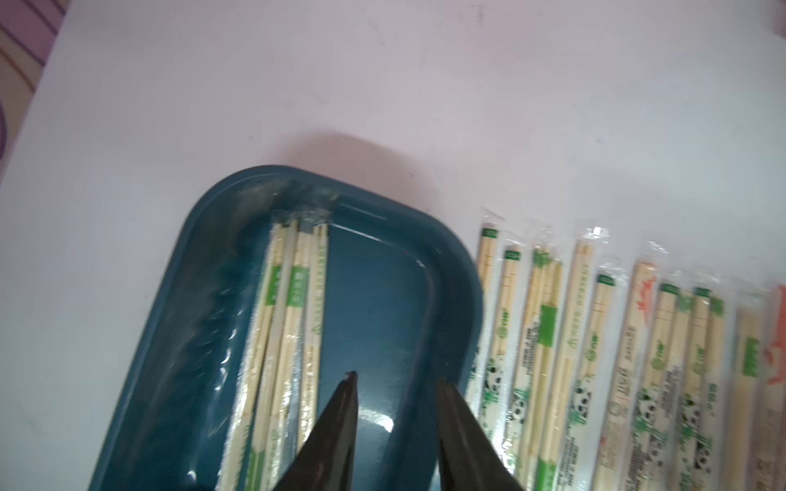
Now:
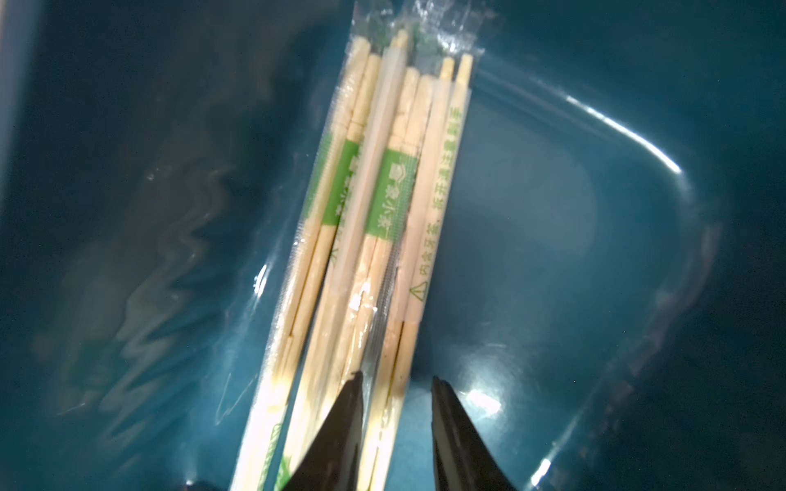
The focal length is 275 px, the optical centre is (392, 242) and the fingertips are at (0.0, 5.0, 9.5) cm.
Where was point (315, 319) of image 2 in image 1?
[266, 354]
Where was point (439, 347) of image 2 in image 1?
[331, 356]
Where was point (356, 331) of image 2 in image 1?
[288, 352]
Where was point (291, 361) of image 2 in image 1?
[255, 380]
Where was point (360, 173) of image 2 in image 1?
[282, 278]
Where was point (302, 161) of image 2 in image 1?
[254, 276]
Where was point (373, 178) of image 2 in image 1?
[288, 279]
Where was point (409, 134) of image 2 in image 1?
[302, 258]
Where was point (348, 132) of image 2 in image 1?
[274, 261]
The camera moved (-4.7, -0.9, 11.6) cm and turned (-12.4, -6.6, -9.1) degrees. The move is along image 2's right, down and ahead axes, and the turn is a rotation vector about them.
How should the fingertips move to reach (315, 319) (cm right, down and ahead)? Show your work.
Same point in image 1: (266, 354)
Lens distortion: small, but non-square pixels can throw off triangulation
Estimated depth ≈ 9.9 cm
Right of the camera ≈ -2.8 cm
Down from the camera ≈ 2.6 cm
Offset = (right, down, depth) - fingertips = (-2.8, 2.6, 9.9) - (0.0, 5.0, 9.5) = (-2.8, -2.4, 0.4) cm
Between the fingers? no
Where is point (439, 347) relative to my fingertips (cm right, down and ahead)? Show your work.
Same point in image 1: (331, 356)
Lens distortion: small
Without the rotation = (331, 356) rotated by (12.4, 6.6, 9.1) degrees = (355, 282)
Shift in x = 355 - 439 = -84 px
Pixels from centre = 355 - 392 = -37 px
Depth = (focal length × move right - pixels from centre × move ahead) / shift = (275 × (-4.7) - (-37) × 11.6) / (-84) = (-1292.5 - (-429.2)) / (-84) = -863.3 / (-84) = 10.3 cm
Right of the camera ≈ 1.7 cm
Down from the camera ≈ 3.7 cm
Offset = (right, down, depth) - fingertips = (1.7, 3.7, 10.3) - (0.0, 5.0, 9.5) = (1.7, -1.3, 0.8) cm
Between the fingers? maybe
